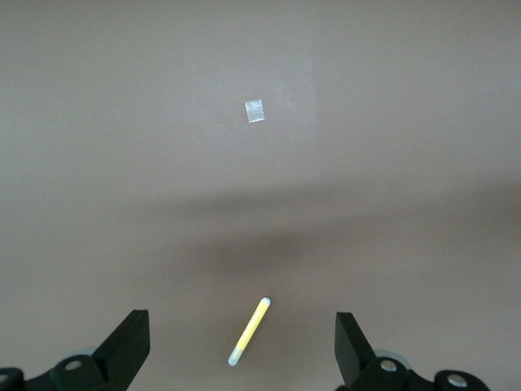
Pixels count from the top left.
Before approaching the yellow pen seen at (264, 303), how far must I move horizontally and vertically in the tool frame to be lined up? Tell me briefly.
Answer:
Shift 0.013 m right and 0.137 m down.
